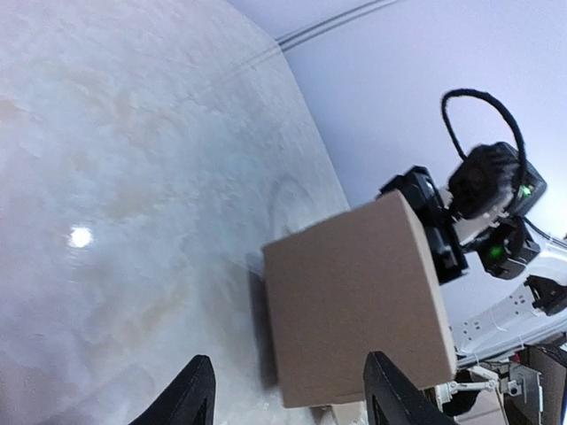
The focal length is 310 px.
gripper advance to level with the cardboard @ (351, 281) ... 7.8cm.
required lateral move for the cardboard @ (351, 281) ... Right.
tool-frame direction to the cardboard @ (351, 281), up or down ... Down.
